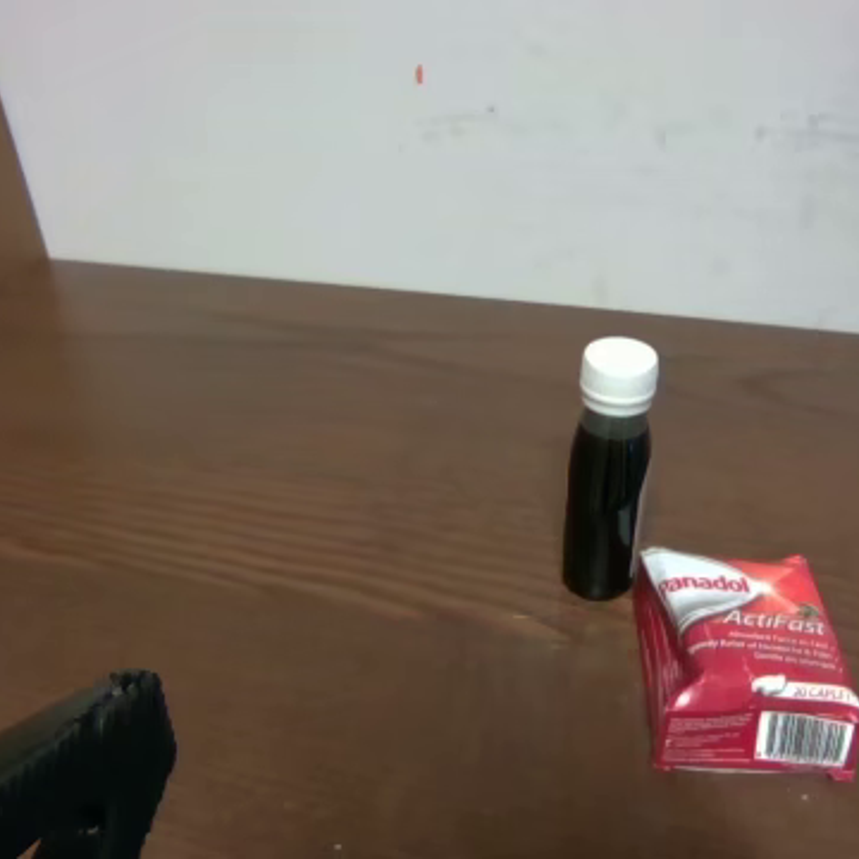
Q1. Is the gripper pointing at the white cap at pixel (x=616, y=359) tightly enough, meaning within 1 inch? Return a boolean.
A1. false

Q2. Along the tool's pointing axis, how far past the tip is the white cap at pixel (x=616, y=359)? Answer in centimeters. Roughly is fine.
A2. Around 21 centimeters forward.

